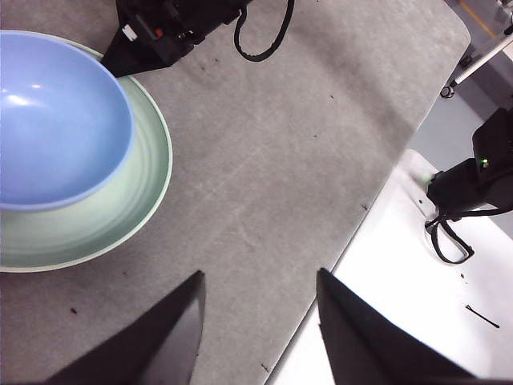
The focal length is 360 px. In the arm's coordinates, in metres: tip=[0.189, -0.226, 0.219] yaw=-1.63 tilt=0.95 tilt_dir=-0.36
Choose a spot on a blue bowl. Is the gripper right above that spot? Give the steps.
Blue bowl: at (56, 120)
Going straight down, the gripper lands at: (165, 352)
Offset right in the picture ≈ -0.112 m
Offset up in the picture ≈ 0.158 m
Picture right, in the arm's axes = (cos(yaw), sin(yaw)) = (cos(-1.63), sin(-1.63)) = (-0.059, -0.998)
Picture up, in the arm's axes = (-sin(yaw), cos(yaw)) = (0.998, -0.059)
Move = offset right * picture right + offset up * picture up = -0.112 * (-0.059, -0.998) + 0.158 * (0.998, -0.059) = (0.164, 0.102) m
Target = tip + move = (0.189, -0.226) + (0.164, 0.102) = (0.353, -0.124) m
Distance to move = sqrt(0.164^2 + 0.102^2) = 0.193 m
Lined up (within 0.02 m)? 0.193 >= 0.02, so no
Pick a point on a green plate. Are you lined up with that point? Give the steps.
Green plate: at (148, 184)
Going straight down, the gripper lands at: (165, 352)
Offset right in the picture ≈ -0.035 m
Offset up in the picture ≈ 0.129 m
Picture right, in the arm's axes = (cos(yaw), sin(yaw)) = (cos(-1.63), sin(-1.63)) = (-0.059, -0.998)
Picture up, in the arm's axes = (-sin(yaw), cos(yaw)) = (0.998, -0.059)
Move = offset right * picture right + offset up * picture up = -0.035 * (-0.059, -0.998) + 0.129 * (0.998, -0.059) = (0.131, 0.027) m
Target = tip + move = (0.189, -0.226) + (0.131, 0.027) = (0.320, -0.199) m
Distance to move = sqrt(0.131^2 + 0.027^2) = 0.134 m
Lined up (within 0.02 m)? 0.134 >= 0.02, so no
